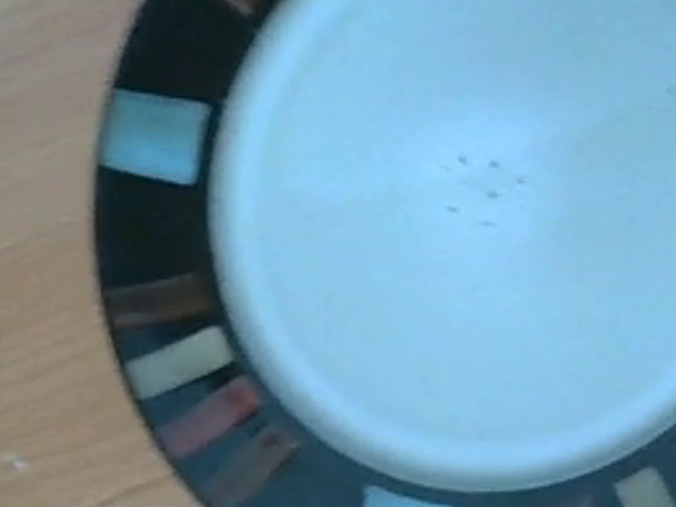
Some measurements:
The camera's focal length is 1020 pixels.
The dark-rimmed plate near (524, 179) appears at a camera distance of 262 millimeters.
Pixel (379, 107) appears at a camera distance of 282 millimeters.
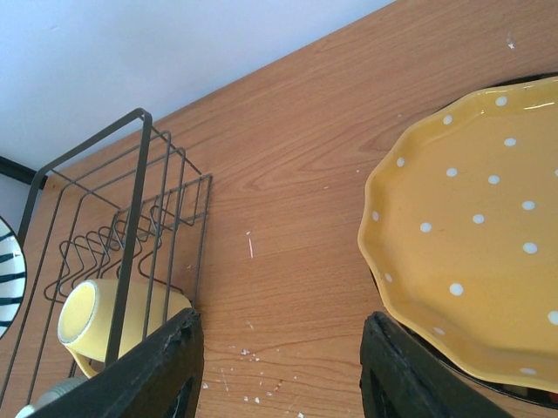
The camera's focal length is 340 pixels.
The orange-yellow scalloped plate near (472, 227) appears at a camera distance of 217 millimeters.
Pixel (44, 24) appears at a camera distance of 451 millimeters.
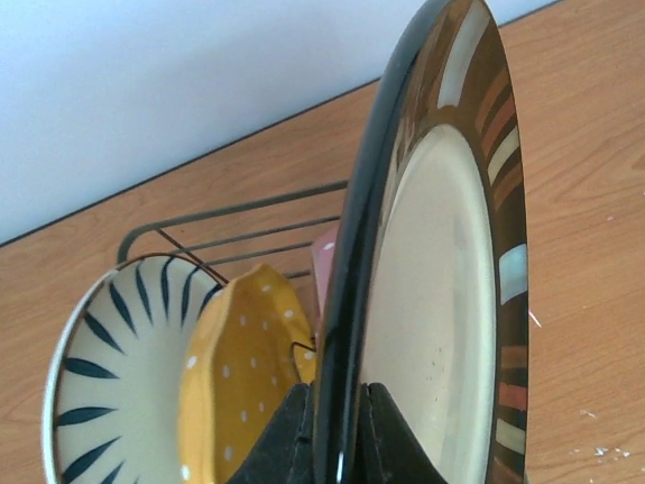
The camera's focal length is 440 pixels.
The dark-rimmed beige plate near (448, 316) appears at a camera distance of 179 millimeters.
Pixel (312, 44) appears at a camera distance of 408 millimeters.
